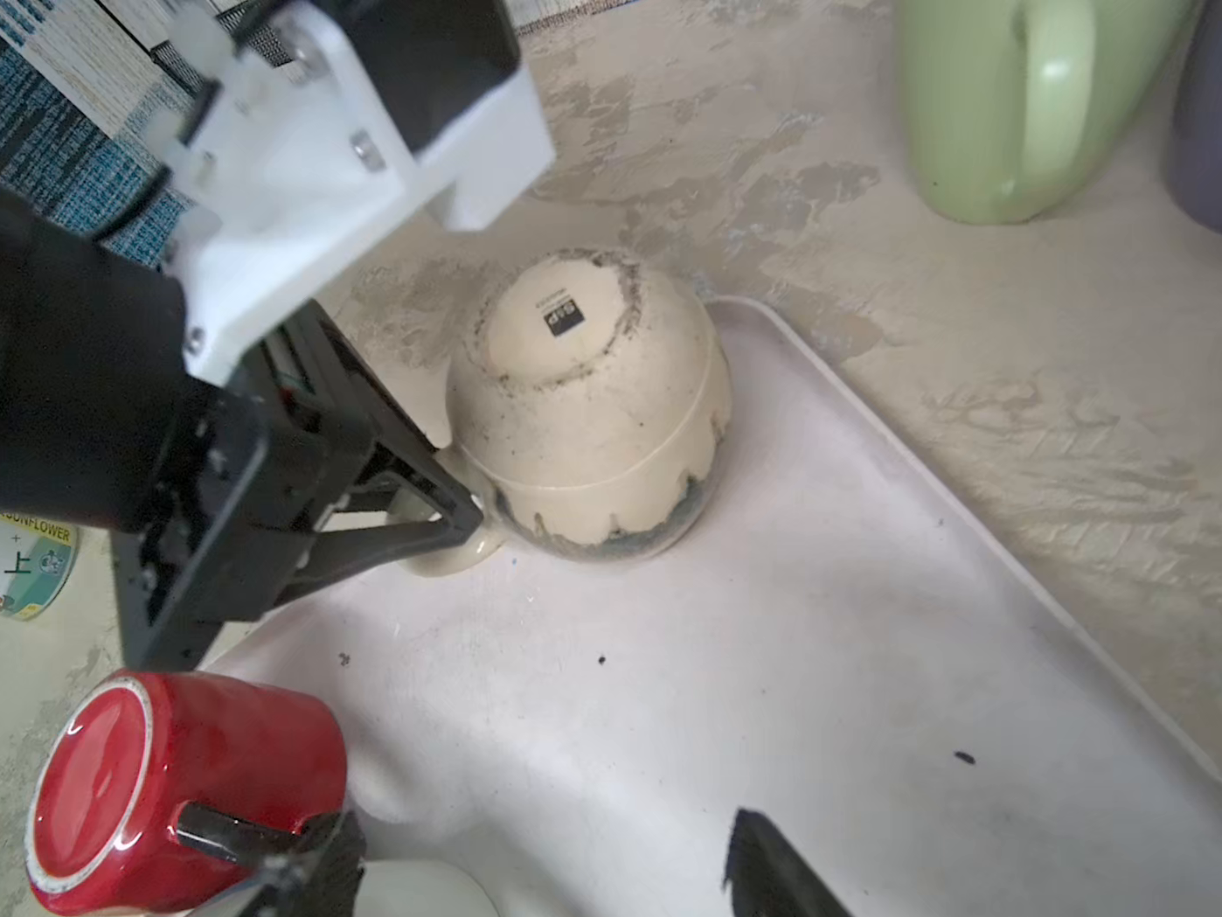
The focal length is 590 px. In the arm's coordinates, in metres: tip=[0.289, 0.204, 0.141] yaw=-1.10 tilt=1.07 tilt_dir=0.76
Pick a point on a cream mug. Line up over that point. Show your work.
Cream mug: at (586, 409)
Going straight down, the gripper lands at: (716, 868)
Offset right in the picture ~ 0.001 m
Offset up in the picture ~ 0.107 m
Picture right, in the arm's axes = (cos(yaw), sin(yaw)) = (cos(-1.10), sin(-1.10)) = (0.454, -0.891)
Picture up, in the arm's axes = (-sin(yaw), cos(yaw)) = (0.891, 0.454)
Move = offset right * picture right + offset up * picture up = 0.001 * (0.454, -0.891) + 0.107 * (0.891, 0.454) = (0.096, 0.048) m
New position = tip + move = (0.289, 0.204) + (0.096, 0.048) = (0.385, 0.252) m
Length of the move = sqrt(0.096**2 + 0.048**2) = 0.107 m
Lined up before the move (within 0.02 m)? 0.107 >= 0.02, so no
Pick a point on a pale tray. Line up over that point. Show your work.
Pale tray: at (895, 680)
Going straight down, the gripper lands at: (716, 868)
Offset right in the picture ~ 0.064 m
Offset up in the picture ~ 0.047 m
Picture right, in the arm's axes = (cos(yaw), sin(yaw)) = (cos(-1.10), sin(-1.10)) = (0.454, -0.891)
Picture up, in the arm's axes = (-sin(yaw), cos(yaw)) = (0.891, 0.454)
Move = offset right * picture right + offset up * picture up = 0.064 * (0.454, -0.891) + 0.047 * (0.891, 0.454) = (0.071, -0.036) m
New position = tip + move = (0.289, 0.204) + (0.071, -0.036) = (0.360, 0.168) m
Length of the move = sqrt(0.071**2 + (-0.036)**2) = 0.080 m
Lined up before the move (within 0.02 m)? 0.080 >= 0.02, so no
